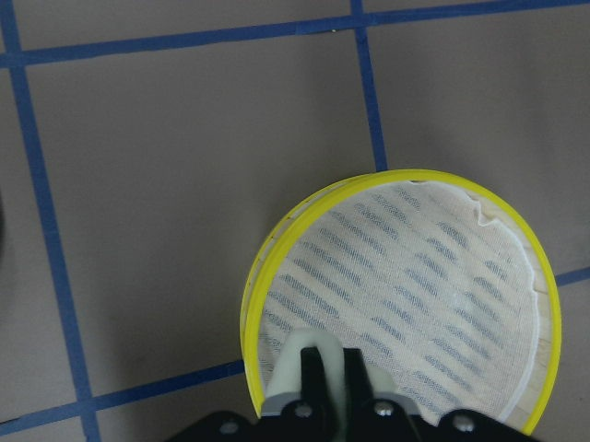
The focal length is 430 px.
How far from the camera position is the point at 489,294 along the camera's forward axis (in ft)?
1.051

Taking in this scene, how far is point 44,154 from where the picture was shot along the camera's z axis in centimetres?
28.5

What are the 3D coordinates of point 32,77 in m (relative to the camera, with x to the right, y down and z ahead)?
(-0.177, -0.095, 0.283)

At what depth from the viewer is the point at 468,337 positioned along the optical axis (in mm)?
321

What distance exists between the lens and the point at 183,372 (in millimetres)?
304

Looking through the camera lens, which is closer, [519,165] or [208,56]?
[208,56]

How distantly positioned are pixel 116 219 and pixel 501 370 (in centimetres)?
30.1

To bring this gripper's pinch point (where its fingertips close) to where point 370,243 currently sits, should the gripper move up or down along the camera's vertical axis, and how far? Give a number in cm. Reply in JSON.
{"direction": "up", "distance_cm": 4.2}

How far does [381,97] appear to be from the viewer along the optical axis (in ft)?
1.090

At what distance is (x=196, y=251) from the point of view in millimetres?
305

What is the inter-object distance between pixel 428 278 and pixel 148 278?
0.657 feet

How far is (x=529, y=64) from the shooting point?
1.176ft

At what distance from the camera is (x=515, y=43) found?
0.356 m

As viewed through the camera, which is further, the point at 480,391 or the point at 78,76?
the point at 480,391

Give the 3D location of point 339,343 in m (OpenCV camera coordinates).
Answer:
(0.015, 0.046, 0.160)

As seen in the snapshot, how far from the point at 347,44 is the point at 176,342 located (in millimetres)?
255

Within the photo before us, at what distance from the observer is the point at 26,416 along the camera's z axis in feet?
0.931

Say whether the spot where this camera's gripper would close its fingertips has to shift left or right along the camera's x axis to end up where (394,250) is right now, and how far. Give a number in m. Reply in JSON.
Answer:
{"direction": "right", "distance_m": 0.057}

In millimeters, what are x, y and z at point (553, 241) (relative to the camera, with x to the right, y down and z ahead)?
(218, 18, 364)

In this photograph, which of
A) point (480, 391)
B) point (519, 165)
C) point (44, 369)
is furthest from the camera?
point (519, 165)

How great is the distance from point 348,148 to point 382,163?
0.030 m

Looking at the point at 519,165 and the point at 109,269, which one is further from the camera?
the point at 519,165

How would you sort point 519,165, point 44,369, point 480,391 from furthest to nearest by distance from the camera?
1. point 519,165
2. point 480,391
3. point 44,369

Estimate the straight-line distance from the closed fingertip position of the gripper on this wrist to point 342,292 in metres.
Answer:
0.142

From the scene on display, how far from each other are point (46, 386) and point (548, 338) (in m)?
0.351

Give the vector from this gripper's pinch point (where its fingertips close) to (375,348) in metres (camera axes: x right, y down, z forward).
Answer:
(0.043, 0.034, 0.146)

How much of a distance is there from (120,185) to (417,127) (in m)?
0.227
